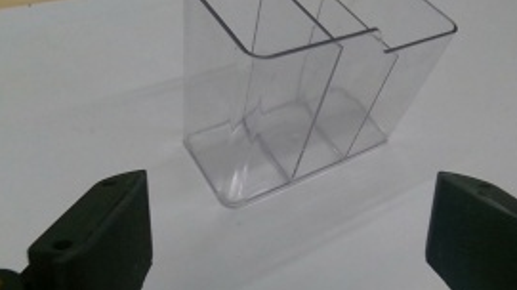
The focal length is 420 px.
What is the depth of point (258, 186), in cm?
23.4
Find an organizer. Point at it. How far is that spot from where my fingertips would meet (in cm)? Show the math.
Where the fingertips would meet: pixel (300, 202), depth ≈ 11.2 cm
Organizer: pixel (334, 79), depth ≈ 19.1 cm
Forward = object depth − fingertip depth = 19.1 − 11.2 = 7.9 cm
Right of the fingertips ≈ 2.3 cm
Down from the fingertips ≈ -5.5 cm
Total distance = √(forward² + right² + down²) = √(7.9² + 2.3² + (-5.5)²) = 9.9 cm
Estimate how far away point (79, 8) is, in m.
0.30
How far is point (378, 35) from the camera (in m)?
0.18
